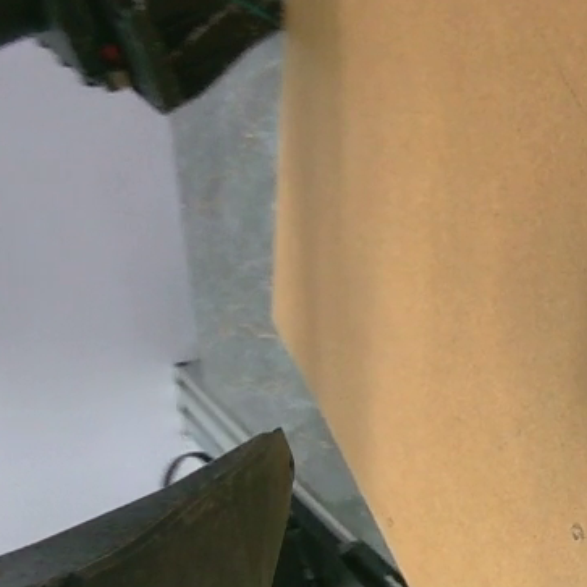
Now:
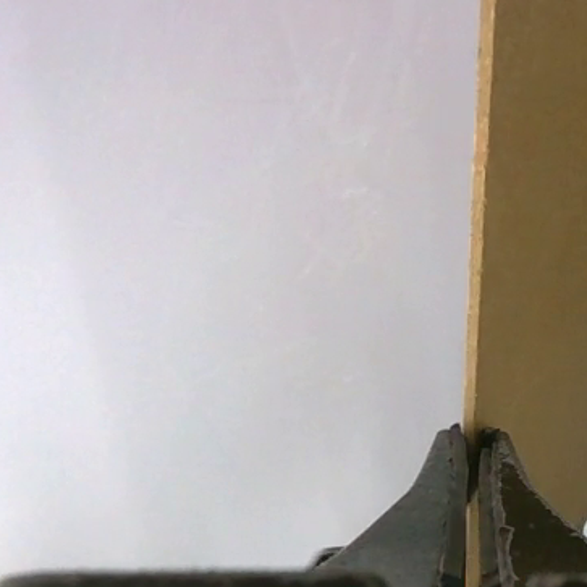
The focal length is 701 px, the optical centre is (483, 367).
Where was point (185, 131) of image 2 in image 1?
out of view
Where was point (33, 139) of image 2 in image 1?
out of view
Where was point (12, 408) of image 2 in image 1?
out of view
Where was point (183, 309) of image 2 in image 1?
out of view
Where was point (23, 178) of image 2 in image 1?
out of view
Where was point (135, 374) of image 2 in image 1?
out of view
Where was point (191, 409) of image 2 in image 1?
out of view
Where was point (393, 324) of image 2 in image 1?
out of view
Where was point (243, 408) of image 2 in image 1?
out of view
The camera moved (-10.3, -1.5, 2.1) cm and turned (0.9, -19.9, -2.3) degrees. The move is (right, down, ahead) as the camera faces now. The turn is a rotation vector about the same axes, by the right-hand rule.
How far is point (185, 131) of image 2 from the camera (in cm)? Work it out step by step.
In image 1: out of view, so can't triangulate
Estimated depth: about 55.6 cm
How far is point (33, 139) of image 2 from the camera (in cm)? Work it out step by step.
In image 1: out of view, so can't triangulate
Estimated depth: about 52.7 cm
